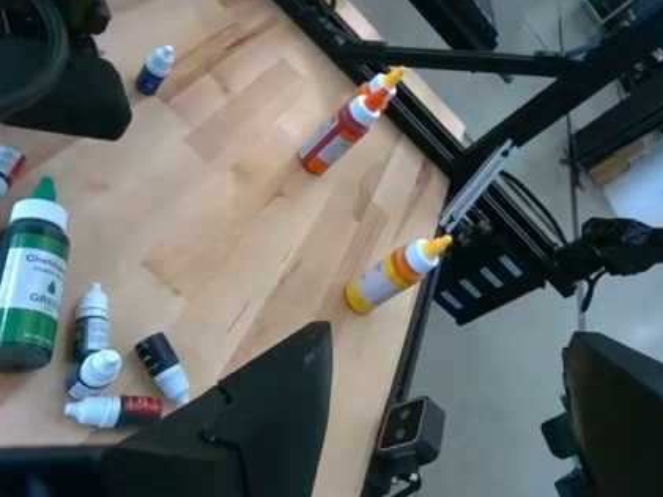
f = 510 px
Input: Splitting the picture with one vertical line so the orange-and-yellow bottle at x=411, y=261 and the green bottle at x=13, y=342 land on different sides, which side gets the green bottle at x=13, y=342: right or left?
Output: left
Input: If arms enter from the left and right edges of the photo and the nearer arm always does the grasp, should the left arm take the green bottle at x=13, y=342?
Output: yes
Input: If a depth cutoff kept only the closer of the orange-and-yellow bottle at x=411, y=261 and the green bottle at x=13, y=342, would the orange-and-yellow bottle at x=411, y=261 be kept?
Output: no
